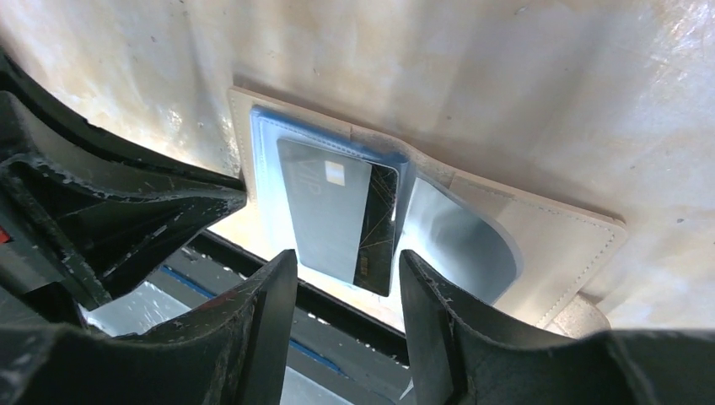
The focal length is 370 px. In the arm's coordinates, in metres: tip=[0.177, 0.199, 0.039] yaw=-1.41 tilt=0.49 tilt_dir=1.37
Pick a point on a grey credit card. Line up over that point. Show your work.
Grey credit card: at (326, 176)
Spot straight below the gripper: (366, 228)
Error right in the picture: about -0.018 m
Error up in the picture: about 0.023 m
Picture right, in the arm's axes = (cos(yaw), sin(yaw)) = (cos(-1.41), sin(-1.41)) = (0.160, -0.987)
Picture up, in the arm's axes = (-sin(yaw), cos(yaw)) = (0.987, 0.160)
Move = error right * picture right + error up * picture up = -0.018 * (0.160, -0.987) + 0.023 * (0.987, 0.160) = (0.020, 0.021) m
New position = tip + move = (0.177, 0.199) + (0.020, 0.021) = (0.197, 0.220) m
Distance to move = sqrt(0.020^2 + 0.021^2) = 0.029 m
Lined up before moving (within 0.02 m)? 0.029 >= 0.02, so no
